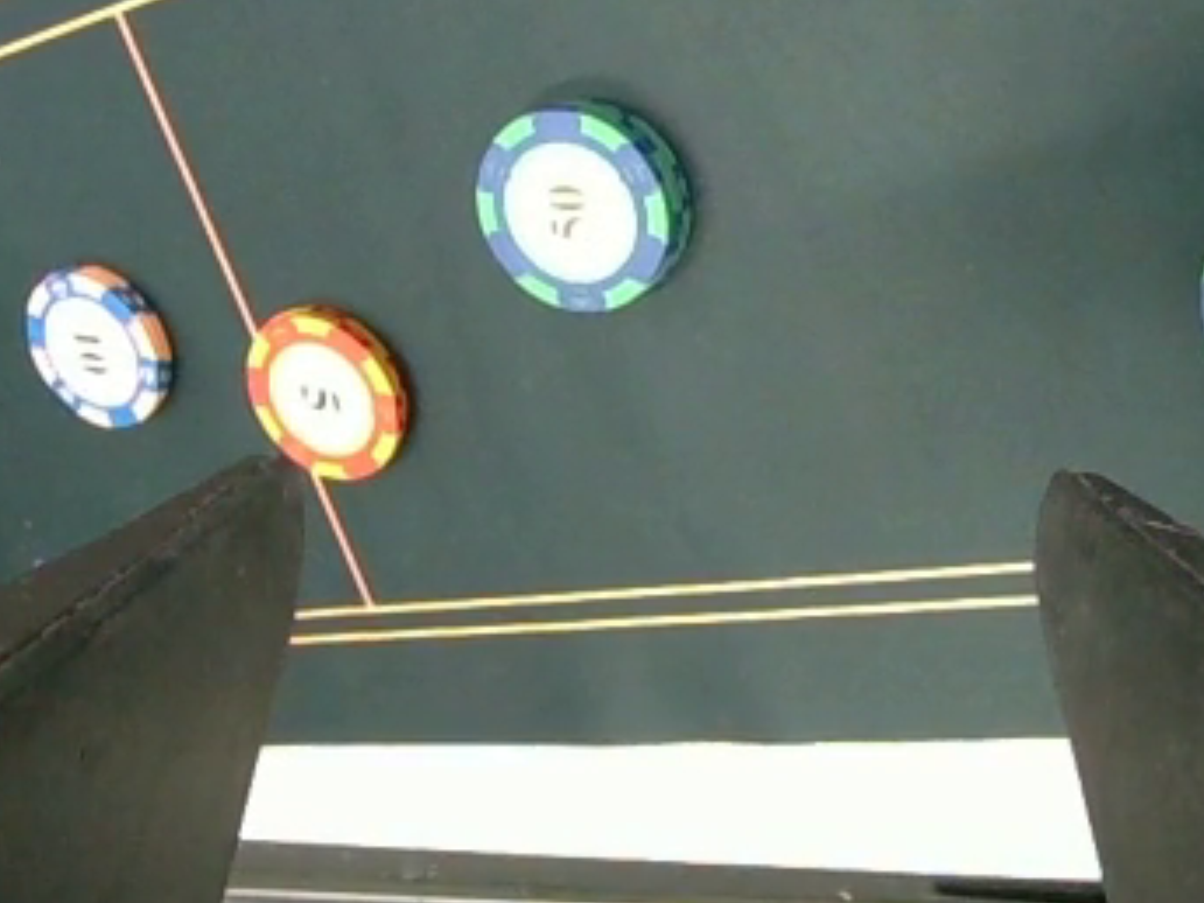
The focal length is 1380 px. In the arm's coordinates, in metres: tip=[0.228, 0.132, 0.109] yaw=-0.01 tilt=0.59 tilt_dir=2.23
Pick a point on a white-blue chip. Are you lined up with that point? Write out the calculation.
White-blue chip: pixel (99, 344)
Going straight down, the gripper lands at: (916, 191)
Error right in the picture ≈ -0.191 m
Error up in the picture ≈ -0.060 m
Picture right, in the arm's axes = (cos(yaw), sin(yaw)) = (cos(-0.01), sin(-0.01)) = (1.000, -0.010)
Picture up, in the arm's axes = (-sin(yaw), cos(yaw)) = (0.010, 1.000)
Move = error right × picture right + error up × picture up = -0.191 × (1.000, -0.010) + (-0.060) × (0.010, 1.000) = (-0.192, -0.058) m
Goal = tip + move = (0.228, 0.132) + (-0.192, -0.058) = (0.036, 0.074) m
Length of the move = √((-0.192)² + (-0.058)²) = 0.201 m
Lined up (within 0.02 m)? 0.201 ≥ 0.02, so no
